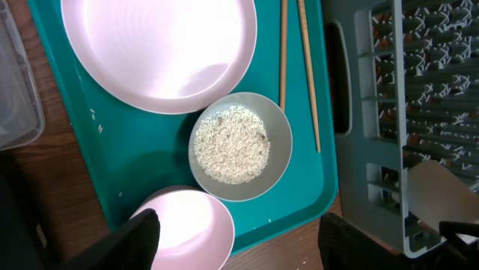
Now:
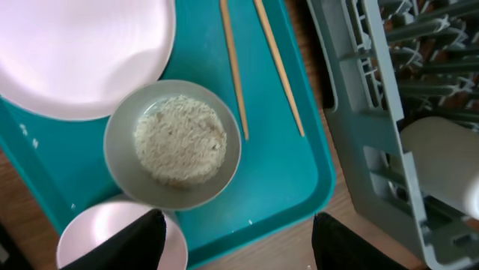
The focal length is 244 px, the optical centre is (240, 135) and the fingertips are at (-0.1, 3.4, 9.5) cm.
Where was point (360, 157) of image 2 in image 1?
[362, 171]
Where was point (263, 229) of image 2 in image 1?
[280, 227]
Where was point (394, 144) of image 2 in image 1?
[398, 162]
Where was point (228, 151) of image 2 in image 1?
[270, 156]
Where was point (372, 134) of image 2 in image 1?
[377, 154]
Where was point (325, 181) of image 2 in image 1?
[329, 190]
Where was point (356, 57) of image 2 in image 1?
[375, 100]
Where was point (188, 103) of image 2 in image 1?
[244, 113]
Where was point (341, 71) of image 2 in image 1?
[361, 107]
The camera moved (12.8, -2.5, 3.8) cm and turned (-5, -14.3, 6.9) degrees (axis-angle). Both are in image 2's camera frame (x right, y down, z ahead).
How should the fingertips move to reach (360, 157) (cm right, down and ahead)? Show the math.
In image 1: (362, 171)
Lens distortion: small
Without the rotation = (362, 171) rotated by (5, 14.3, -6.9) degrees = (453, 132)
Parallax in x = 453 − 360 = 93 px
Pixels from centre = 453 − 240 = 213 px
Depth = (focal length × move right − pixels from centre × move ahead) / parallax = (244 × 12.8 − 213 × 3.8) / 93 = (3123.2 − 809.4) / 93 = 2313.8 / 93 = 24.9 cm
Right of the camera = (x − centre x) × depth / focal length = (360 − 240) × 24.9 / 244 = 12.2 cm
Down from the camera = (y − centre y) × depth / focal length = (157 − 135) × 24.9 / 244 = 2.2 cm
From the fingertips = (right, down, depth) − fingertips = (12.2, 2.2, 24.9) − (-0.1, 3.4, 9.5) = (12.3, -1.2, 15.4) cm
Between the fingers? no
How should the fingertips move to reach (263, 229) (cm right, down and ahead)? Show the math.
In image 1: (280, 227)
Lens distortion: small
Without the rotation = (280, 227) rotated by (5, 14.3, -6.9) degrees = (355, 200)
Parallax in x = 355 − 263 = 92 px
Pixels from centre = 355 − 240 = 115 px
Depth = (focal length × move right − pixels from centre × move ahead) / parallax = (244 × 12.8 − 115 × 3.8) / 92 = (3123.2 − 437) / 92 = 2686.2 / 92 = 29.2 cm
Right of the camera = (x − centre x) × depth / focal length = (263 − 240) × 29.2 / 244 = 2.8 cm
Down from the camera = (y − centre y) × depth / focal length = (229 − 135) × 29.2 / 244 = 11.2 cm
From the fingertips = (right, down, depth) − fingertips = (2.8, 11.2, 29.2) − (-0.1, 3.4, 9.5) = (2.9, 7.8, 19.7) cm
Between the fingers? no
